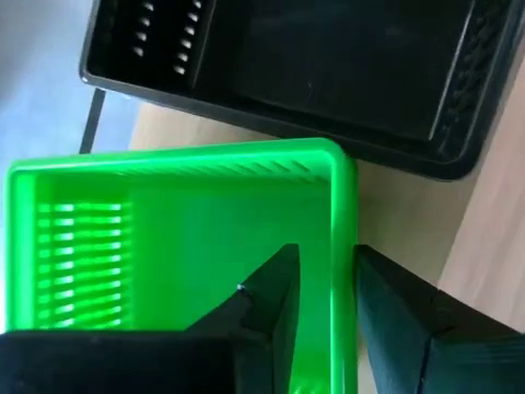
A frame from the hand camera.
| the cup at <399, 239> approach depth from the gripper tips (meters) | not visible |
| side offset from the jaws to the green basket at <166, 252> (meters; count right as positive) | -0.09 |
